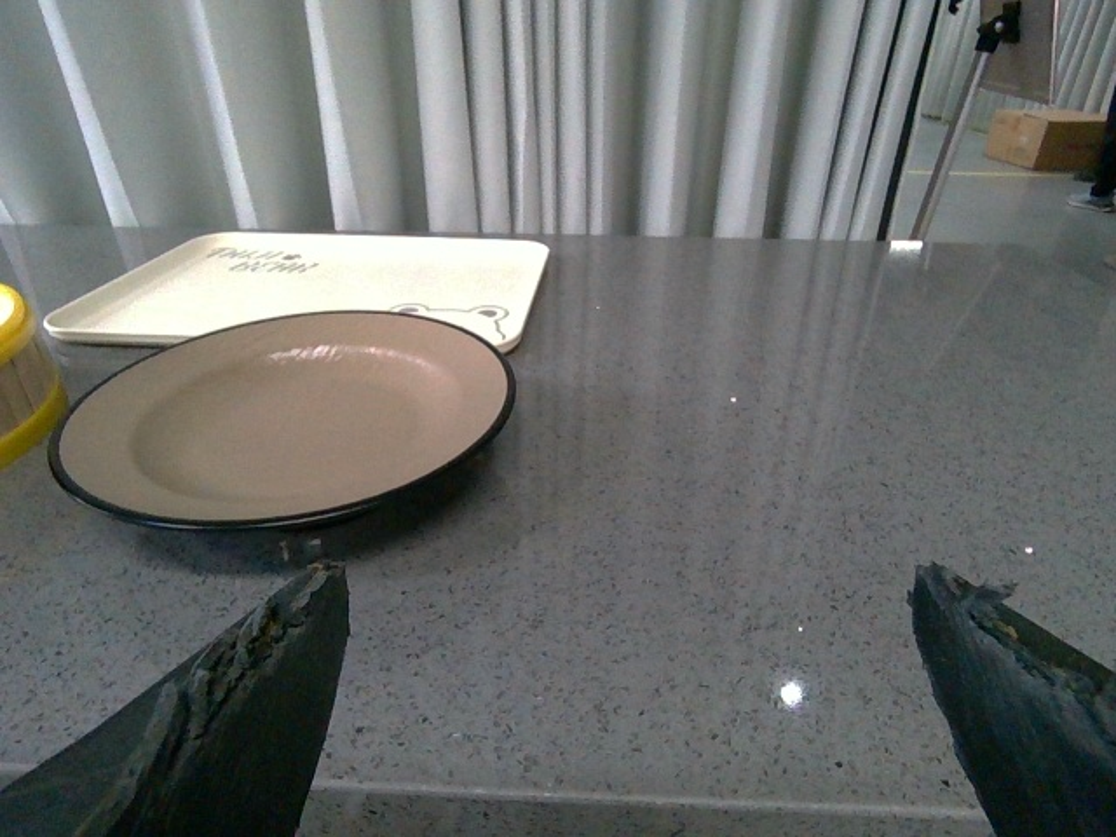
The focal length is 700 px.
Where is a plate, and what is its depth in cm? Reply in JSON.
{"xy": [281, 422], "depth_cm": 39.1}
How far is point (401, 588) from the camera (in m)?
0.304
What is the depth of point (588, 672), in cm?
26.4
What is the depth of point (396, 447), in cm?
36.6
